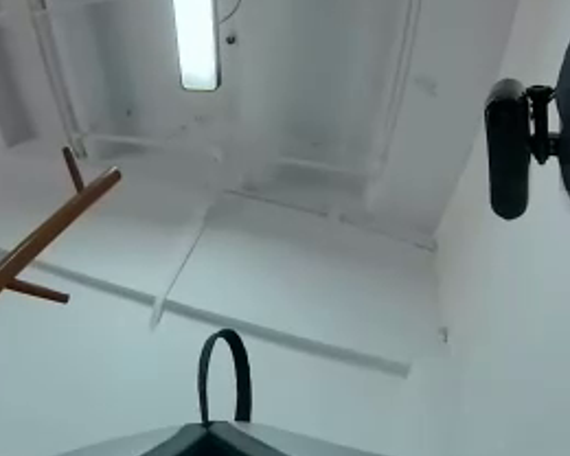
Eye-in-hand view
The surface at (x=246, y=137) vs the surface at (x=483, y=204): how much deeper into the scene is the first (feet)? ~2.5 feet
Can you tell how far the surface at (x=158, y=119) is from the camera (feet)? ~8.0 feet
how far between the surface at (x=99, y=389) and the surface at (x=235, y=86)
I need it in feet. ~6.5 feet
